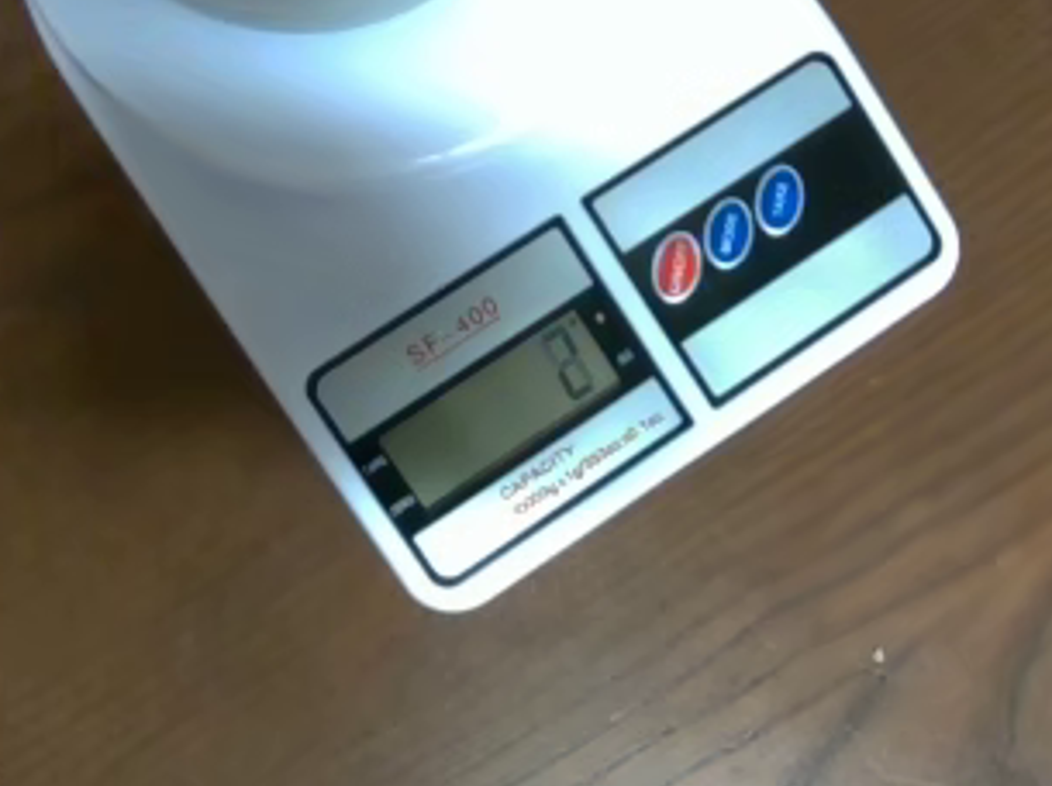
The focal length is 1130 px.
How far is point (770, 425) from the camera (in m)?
0.269
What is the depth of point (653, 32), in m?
0.252
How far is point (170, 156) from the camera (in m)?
0.238
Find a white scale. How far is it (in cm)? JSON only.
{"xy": [550, 212], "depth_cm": 24.8}
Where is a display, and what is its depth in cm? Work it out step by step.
Position in the image: (550, 370)
Edges: (405, 476), (596, 345)
Apparent span = sqrt((596 - 405)^2 + (476 - 345)^2) = 232 px
Actual span: about 5.1 cm
Depth = focal length * actual span / apparent span = 1130 * 5.1 / 232 = 24.8 cm
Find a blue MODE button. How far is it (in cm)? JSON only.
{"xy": [781, 194], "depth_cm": 25.5}
